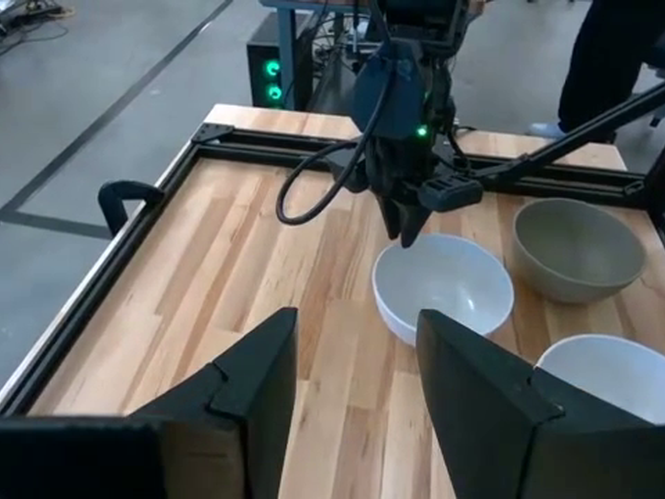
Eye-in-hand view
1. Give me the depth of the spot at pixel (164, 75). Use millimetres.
approximately 3051 millimetres
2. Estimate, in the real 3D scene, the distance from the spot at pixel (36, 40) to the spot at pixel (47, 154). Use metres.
approximately 1.711 metres
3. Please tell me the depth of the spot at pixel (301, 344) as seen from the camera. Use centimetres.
approximately 51.4 centimetres
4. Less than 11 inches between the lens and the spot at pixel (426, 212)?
no
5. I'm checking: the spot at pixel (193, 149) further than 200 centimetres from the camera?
no
